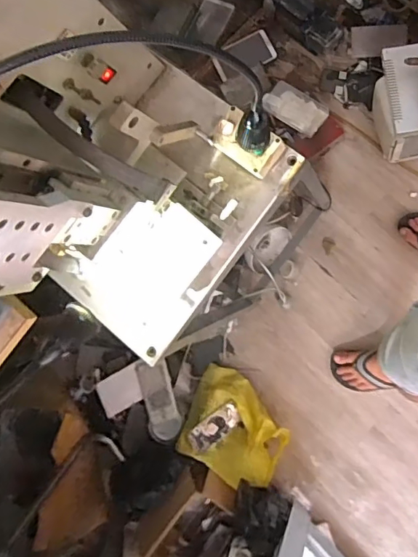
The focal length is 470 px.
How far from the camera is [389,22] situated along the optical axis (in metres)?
1.25

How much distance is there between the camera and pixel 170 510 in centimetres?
148.9

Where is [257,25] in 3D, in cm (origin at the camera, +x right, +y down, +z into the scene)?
(15.5, -84.0, 139.3)

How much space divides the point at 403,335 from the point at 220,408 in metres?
0.73

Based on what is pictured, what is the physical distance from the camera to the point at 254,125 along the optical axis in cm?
54.2

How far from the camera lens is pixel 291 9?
4.017ft

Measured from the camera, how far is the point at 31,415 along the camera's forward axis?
1.49 m

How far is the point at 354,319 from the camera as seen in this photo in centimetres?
138.7

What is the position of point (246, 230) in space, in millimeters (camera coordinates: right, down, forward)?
(64, -85, 740)

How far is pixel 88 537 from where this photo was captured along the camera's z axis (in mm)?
1600

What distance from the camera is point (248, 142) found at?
572 mm

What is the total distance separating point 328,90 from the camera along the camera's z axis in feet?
4.39

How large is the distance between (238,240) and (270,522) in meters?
0.85

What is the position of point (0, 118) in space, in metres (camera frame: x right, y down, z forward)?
(-0.243, -0.203, 0.593)

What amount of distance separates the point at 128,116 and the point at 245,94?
3.256 feet

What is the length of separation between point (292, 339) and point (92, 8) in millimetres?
1081

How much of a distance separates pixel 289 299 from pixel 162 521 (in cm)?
63.6
